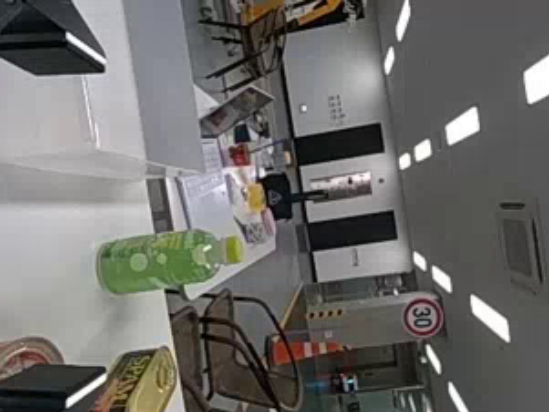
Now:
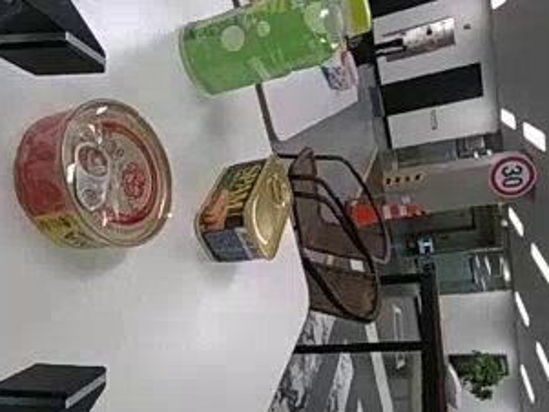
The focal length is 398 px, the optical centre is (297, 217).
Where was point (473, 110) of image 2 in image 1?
[390, 250]
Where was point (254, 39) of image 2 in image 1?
[154, 264]
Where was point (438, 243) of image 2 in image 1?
[362, 380]
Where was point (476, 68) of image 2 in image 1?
[390, 215]
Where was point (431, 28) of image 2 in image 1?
[351, 178]
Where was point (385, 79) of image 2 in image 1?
[312, 218]
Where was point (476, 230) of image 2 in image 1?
[398, 367]
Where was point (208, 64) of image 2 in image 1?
[117, 277]
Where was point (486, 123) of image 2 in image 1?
[401, 263]
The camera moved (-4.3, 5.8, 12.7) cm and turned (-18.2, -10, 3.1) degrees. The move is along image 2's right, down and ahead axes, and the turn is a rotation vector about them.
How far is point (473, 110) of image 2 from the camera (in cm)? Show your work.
Match in image 1: (390, 250)
Lens distortion: small
With the camera's turn undone = (390, 250) rotated by (18.2, 10, -3.1) degrees = (470, 112)
Shift in x = 470 - 473 = -3 px, too small to triangulate
Estimated depth ~ 725.3 cm
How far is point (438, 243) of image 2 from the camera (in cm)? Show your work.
Match in image 1: (362, 380)
Lens distortion: small
With the camera's turn undone = (362, 380) rotated by (18.2, 10, -3.1) degrees = (434, 244)
Shift in x = 434 - 438 = -4 px, too small to triangulate
Estimated depth ~ 804.0 cm
